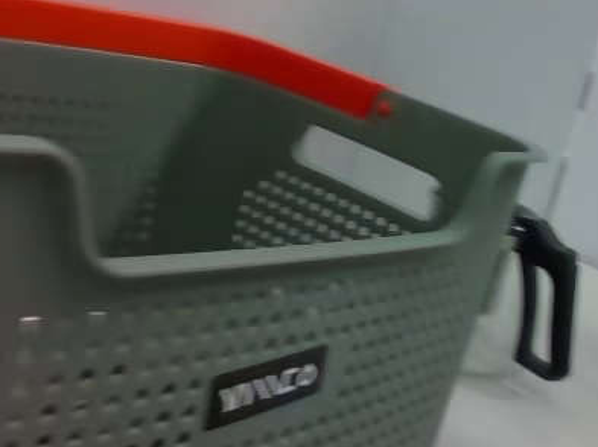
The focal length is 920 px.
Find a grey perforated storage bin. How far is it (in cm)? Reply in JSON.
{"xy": [130, 242], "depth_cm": 58.5}
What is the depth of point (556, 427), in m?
0.62
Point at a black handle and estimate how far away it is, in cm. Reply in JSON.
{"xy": [542, 250], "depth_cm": 62.9}
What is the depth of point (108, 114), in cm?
54.5
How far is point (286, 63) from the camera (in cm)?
57.5
